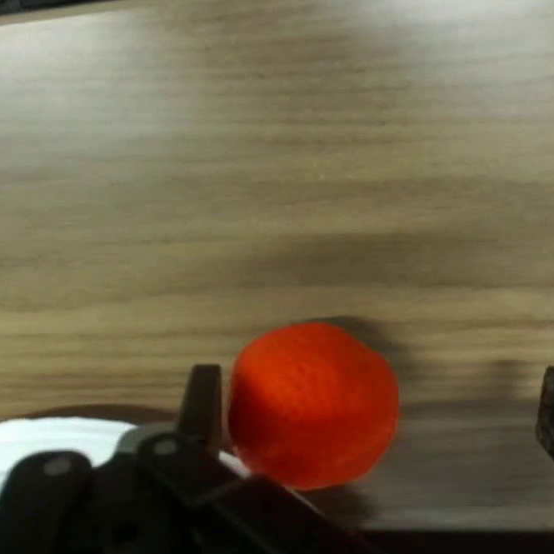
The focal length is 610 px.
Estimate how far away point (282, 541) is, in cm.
8.4
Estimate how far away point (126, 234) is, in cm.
18.0
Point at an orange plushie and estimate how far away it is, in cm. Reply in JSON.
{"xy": [315, 386], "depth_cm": 14.6}
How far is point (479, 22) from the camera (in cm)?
15.5
